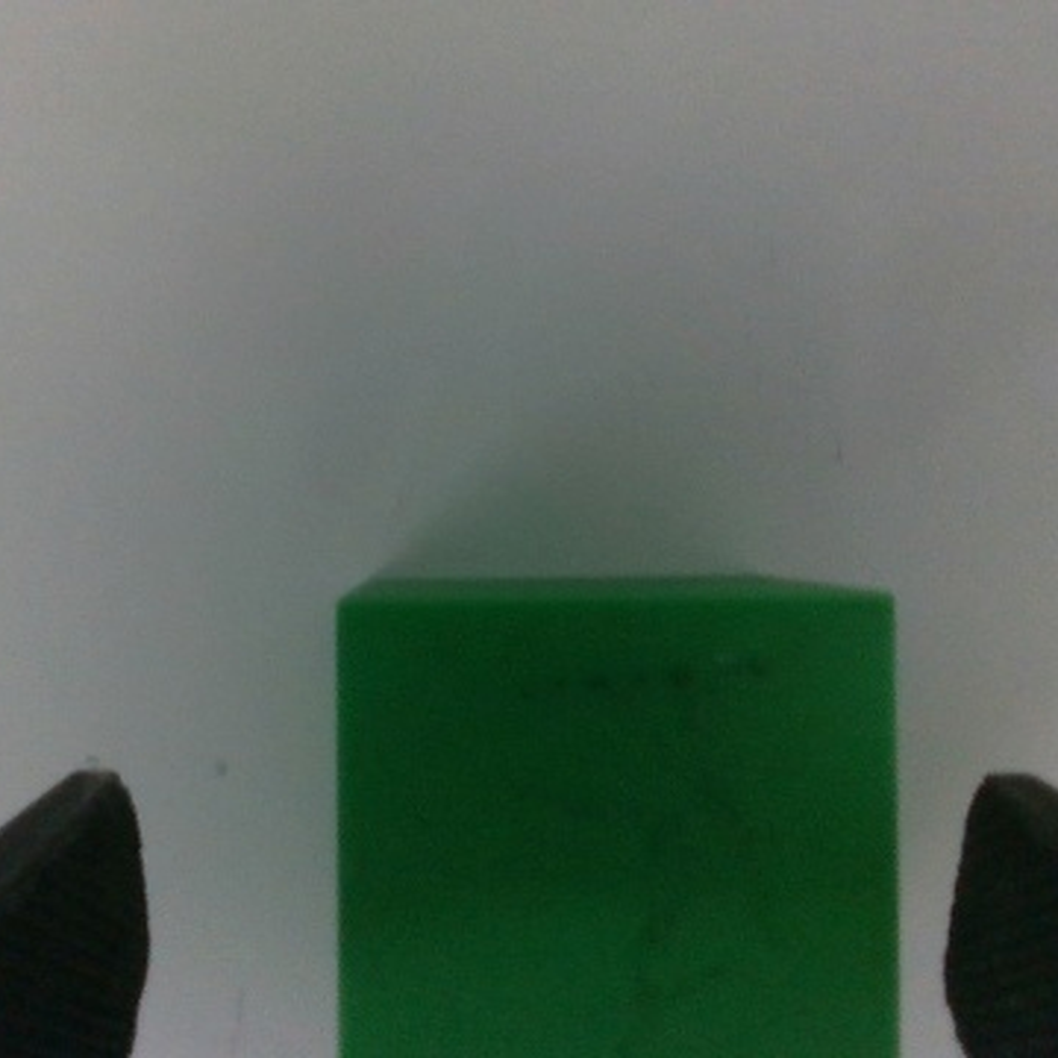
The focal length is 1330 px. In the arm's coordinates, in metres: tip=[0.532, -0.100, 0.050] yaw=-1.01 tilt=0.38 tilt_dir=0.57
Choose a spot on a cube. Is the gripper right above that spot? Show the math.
Cube: at (615, 809)
Going straight down, the gripper lands at: (550, 880)
Error right in the image ≈ 0.005 m
Error up in the image ≈ 0.006 m
Image right, in the arm's axes = (cos(yaw), sin(yaw)) = (cos(-1.01), sin(-1.01)) = (0.532, -0.847)
Image up, in the arm's axes = (-sin(yaw), cos(yaw)) = (0.847, 0.532)
Move = error right · image right + error up · image up = 0.005 · (0.532, -0.847) + 0.006 · (0.847, 0.532) = (0.008, -0.001) m
Goal = tip + move = (0.532, -0.100) + (0.008, -0.001) = (0.540, -0.101) m
Distance to move = √(0.008² + (-0.001)²) = 0.008 m
Lined up (within 0.02 m)? 0.008 < 0.02, so yes
